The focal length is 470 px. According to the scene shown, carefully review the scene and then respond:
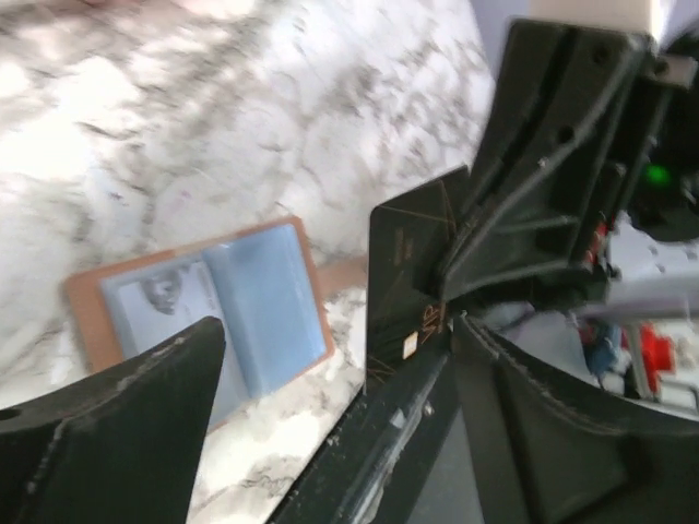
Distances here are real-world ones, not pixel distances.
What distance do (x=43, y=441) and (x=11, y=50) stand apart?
0.723 ft

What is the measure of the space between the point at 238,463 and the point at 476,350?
214 millimetres

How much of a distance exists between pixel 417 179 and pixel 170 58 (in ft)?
0.89

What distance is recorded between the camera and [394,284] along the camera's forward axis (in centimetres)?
17.0

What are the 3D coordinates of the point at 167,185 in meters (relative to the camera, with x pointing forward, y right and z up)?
(0.266, -0.101, 0.043)

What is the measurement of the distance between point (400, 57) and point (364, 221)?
192mm

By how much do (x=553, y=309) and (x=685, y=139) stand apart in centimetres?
24.2

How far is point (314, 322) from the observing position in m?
0.33

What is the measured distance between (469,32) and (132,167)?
534 millimetres

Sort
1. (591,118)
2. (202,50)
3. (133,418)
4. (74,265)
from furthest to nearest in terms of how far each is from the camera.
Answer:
(202,50) → (74,265) → (591,118) → (133,418)

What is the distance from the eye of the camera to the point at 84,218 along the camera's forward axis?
0.23 metres

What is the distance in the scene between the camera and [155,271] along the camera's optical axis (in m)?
0.25

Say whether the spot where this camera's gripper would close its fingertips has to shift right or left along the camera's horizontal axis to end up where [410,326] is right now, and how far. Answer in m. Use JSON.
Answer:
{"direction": "right", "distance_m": 0.027}

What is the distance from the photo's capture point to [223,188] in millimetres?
295

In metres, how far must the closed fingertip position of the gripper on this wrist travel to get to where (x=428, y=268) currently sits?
0.05

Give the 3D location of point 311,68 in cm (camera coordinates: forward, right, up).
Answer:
(37.2, -2.9, 15.2)

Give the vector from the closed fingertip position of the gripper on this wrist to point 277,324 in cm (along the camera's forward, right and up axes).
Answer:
(15.4, -4.3, -1.9)

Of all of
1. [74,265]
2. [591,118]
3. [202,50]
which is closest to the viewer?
[591,118]

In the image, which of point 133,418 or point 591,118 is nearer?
point 133,418

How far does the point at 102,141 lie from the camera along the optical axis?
24.1 centimetres

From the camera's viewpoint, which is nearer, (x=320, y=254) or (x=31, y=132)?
(x=31, y=132)

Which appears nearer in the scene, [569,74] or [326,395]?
[569,74]

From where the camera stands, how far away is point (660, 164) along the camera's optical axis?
279 millimetres

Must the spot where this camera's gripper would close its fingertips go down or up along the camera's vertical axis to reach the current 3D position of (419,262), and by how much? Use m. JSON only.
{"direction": "up", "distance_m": 0.020}

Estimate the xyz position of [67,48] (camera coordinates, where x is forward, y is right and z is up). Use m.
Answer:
(0.232, -0.136, 0.103)

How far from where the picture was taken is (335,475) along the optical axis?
34.5 cm

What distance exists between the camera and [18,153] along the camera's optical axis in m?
0.21
